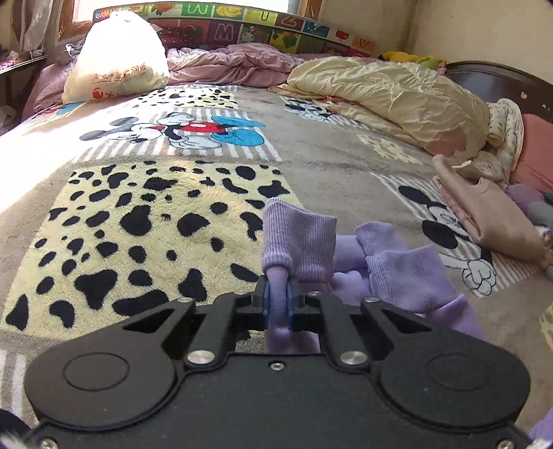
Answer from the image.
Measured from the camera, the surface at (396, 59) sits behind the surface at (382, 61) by 16 inches.
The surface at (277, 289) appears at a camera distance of 5 inches.
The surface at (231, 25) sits 42 inches from the camera.
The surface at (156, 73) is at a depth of 25 inches.
